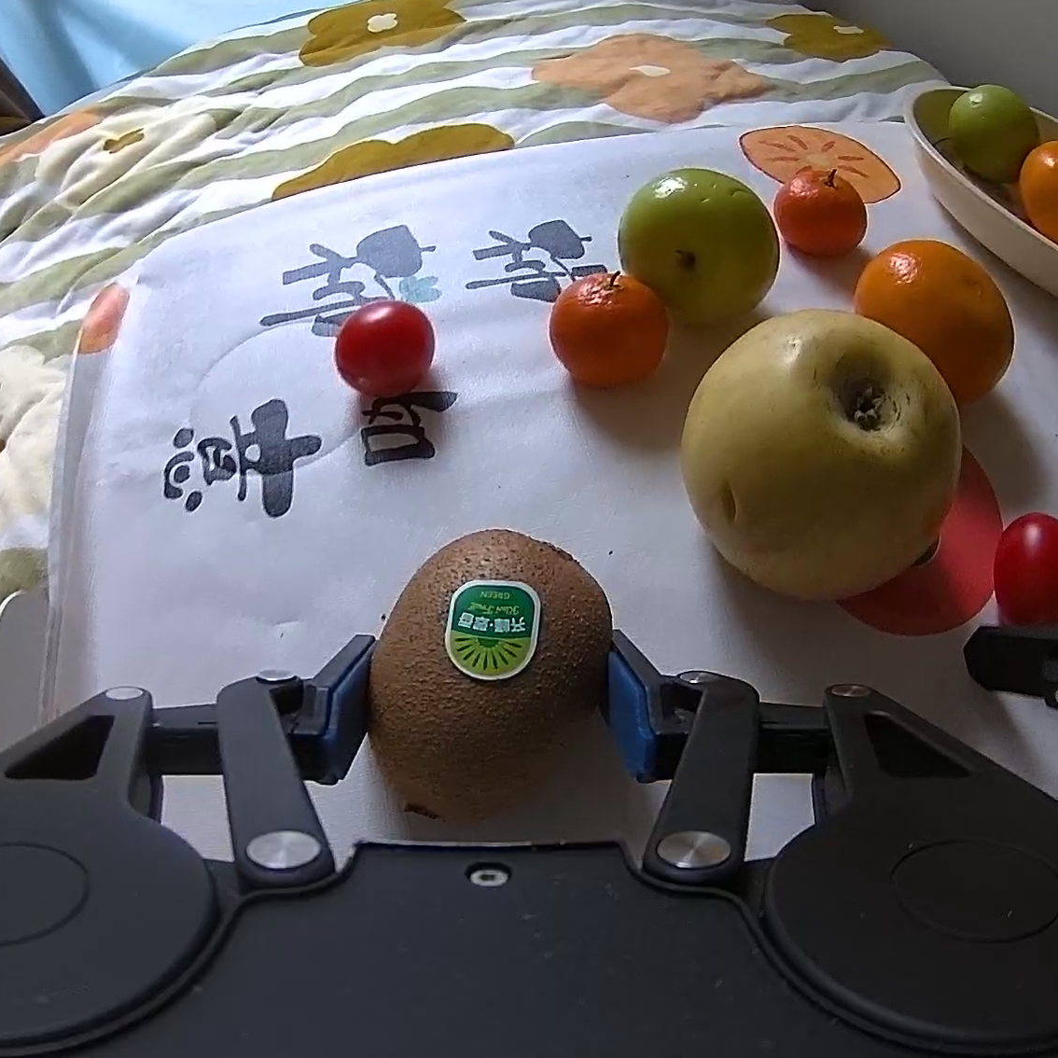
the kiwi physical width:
5.8 centimeters
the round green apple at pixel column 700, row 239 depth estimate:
19.7 centimeters
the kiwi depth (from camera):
11.9 centimeters
